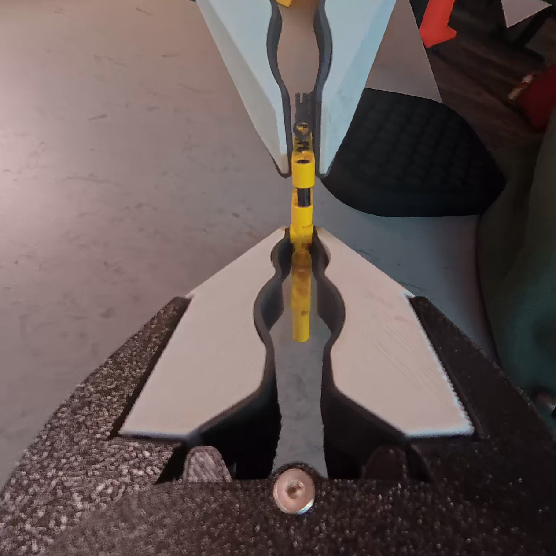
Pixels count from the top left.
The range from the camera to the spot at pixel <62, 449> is 6.5 centimetres.
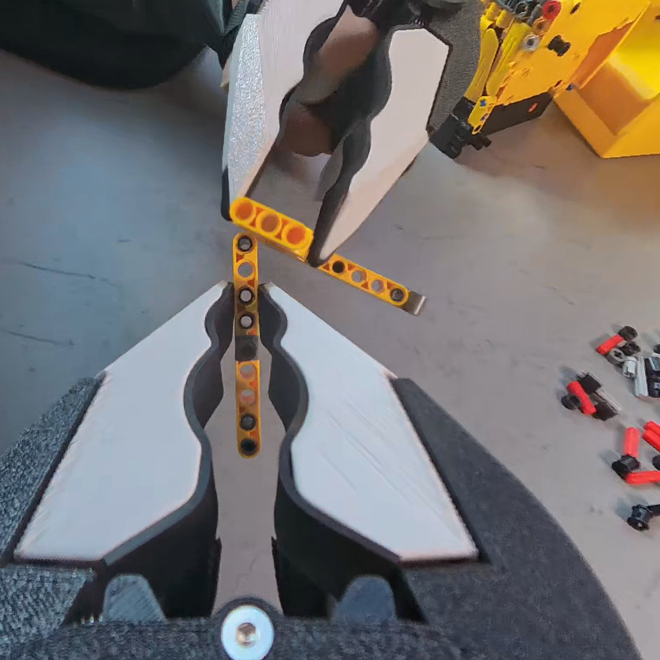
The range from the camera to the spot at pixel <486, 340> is 25.3 centimetres.
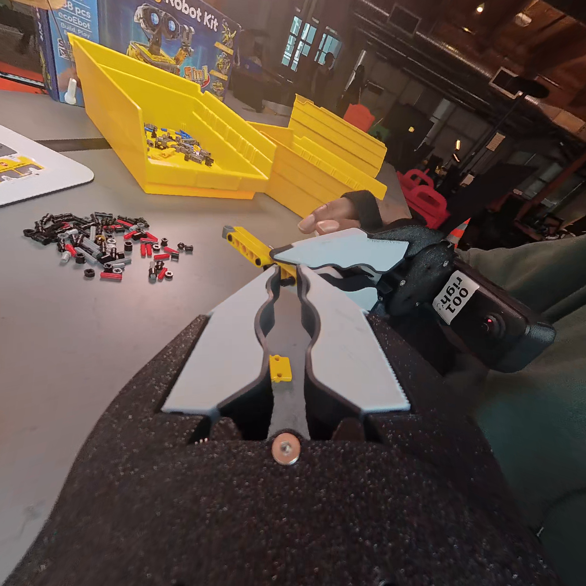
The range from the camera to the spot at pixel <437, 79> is 452.9 centimetres.
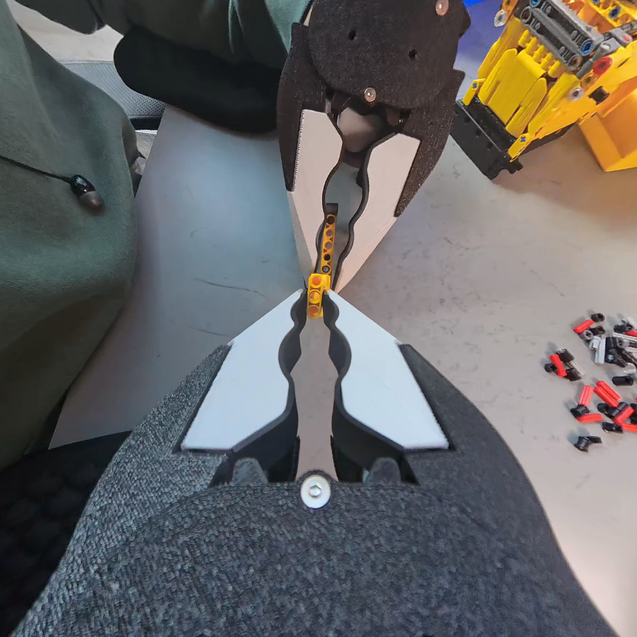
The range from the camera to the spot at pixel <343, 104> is 14.0 centimetres.
